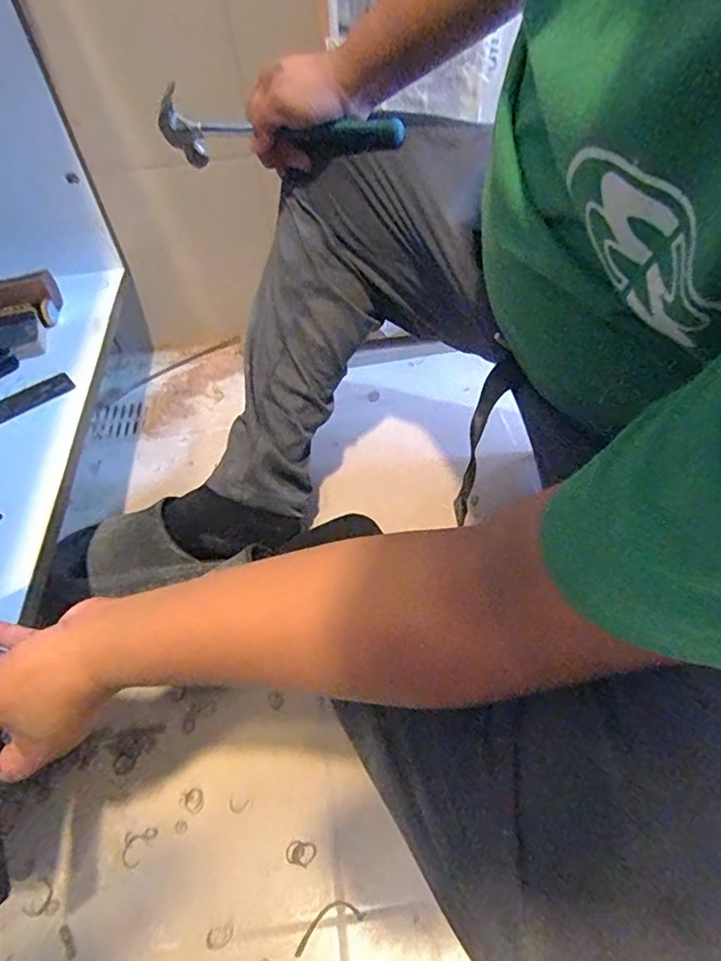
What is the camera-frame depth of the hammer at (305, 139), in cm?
53.7
